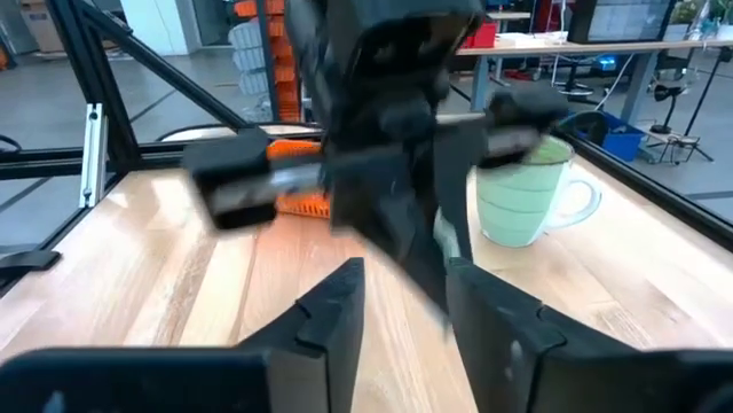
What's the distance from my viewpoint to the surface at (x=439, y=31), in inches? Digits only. 5.5
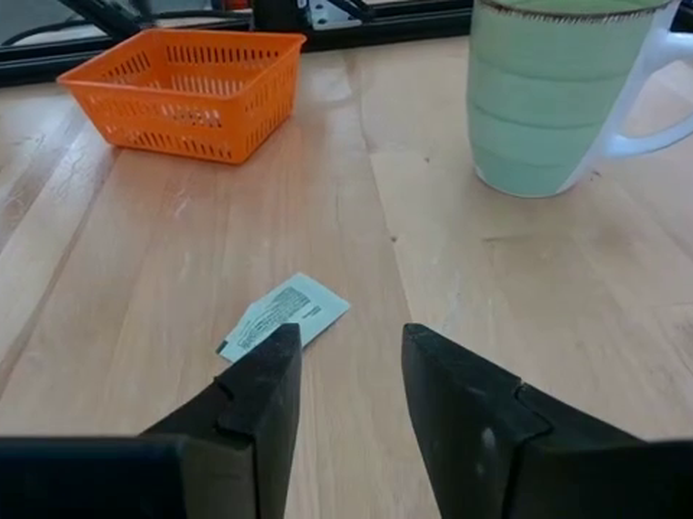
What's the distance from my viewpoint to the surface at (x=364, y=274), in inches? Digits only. 9.5
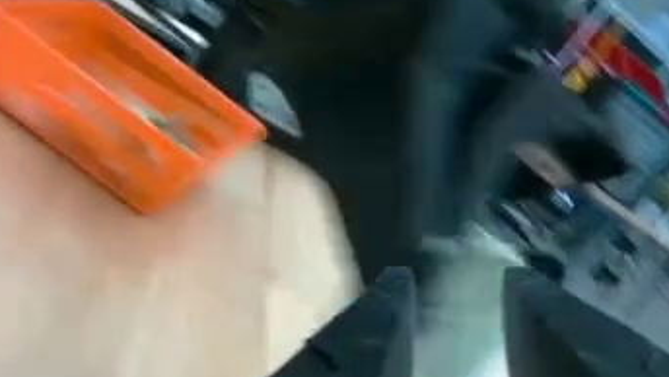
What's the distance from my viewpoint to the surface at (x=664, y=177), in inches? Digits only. 98.1
